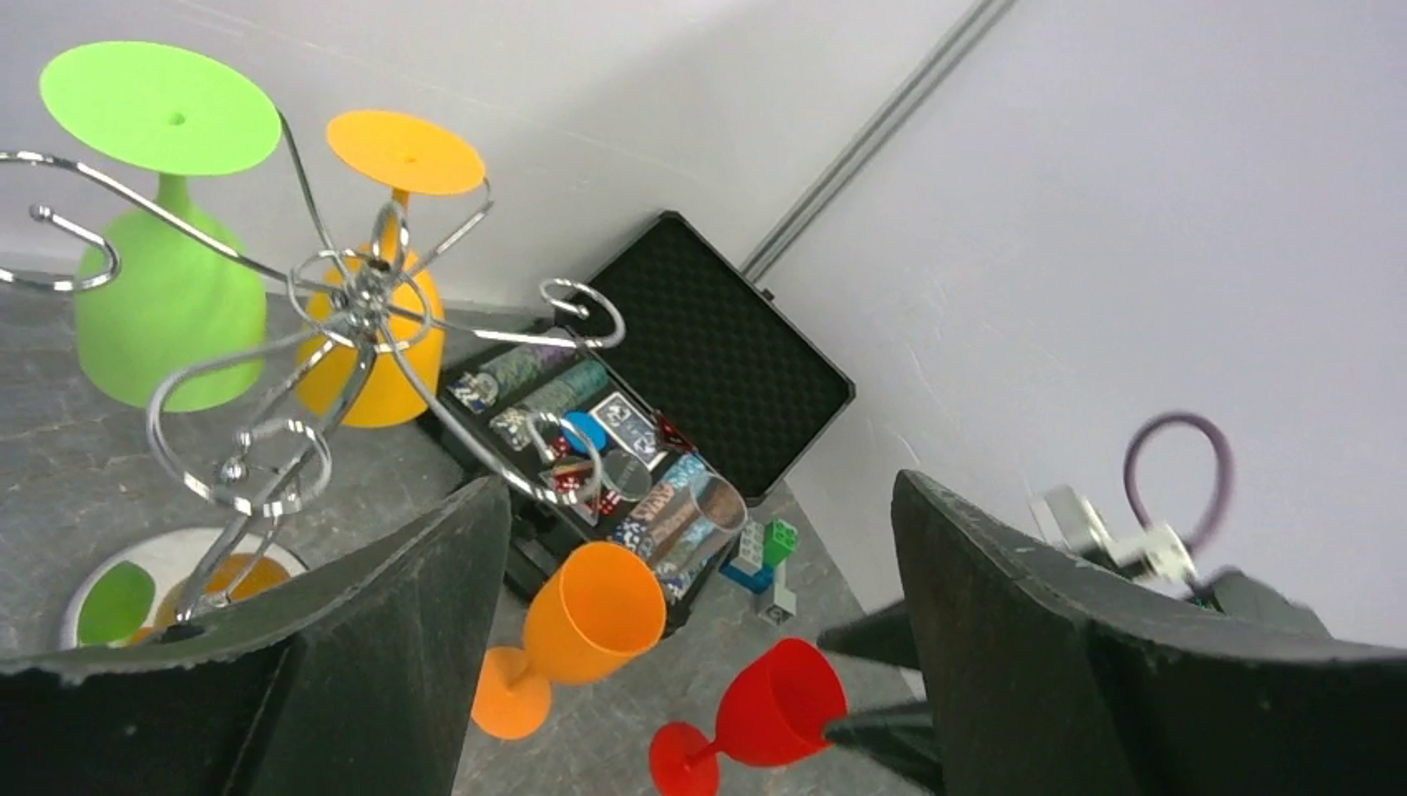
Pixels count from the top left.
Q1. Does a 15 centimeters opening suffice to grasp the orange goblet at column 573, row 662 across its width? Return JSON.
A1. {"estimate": true}

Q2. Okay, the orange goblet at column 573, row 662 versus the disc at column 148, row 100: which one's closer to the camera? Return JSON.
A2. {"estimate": "disc"}

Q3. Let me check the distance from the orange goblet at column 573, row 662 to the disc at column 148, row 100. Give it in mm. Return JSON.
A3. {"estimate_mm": 372}

